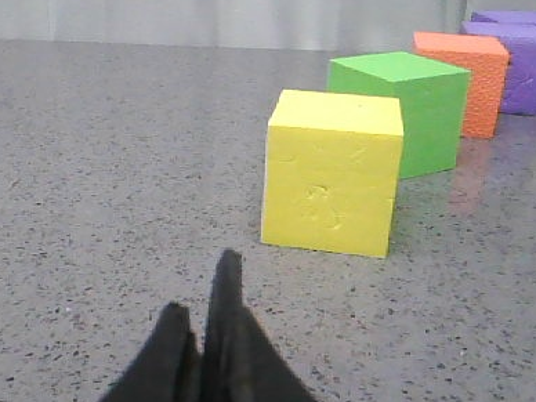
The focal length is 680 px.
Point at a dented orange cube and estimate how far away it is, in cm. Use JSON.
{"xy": [481, 54], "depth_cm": 45.8}
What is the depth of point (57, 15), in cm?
74.4
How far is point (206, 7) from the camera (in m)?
0.736
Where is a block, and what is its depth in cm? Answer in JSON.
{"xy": [333, 148], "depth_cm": 30.3}
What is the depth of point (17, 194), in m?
0.379
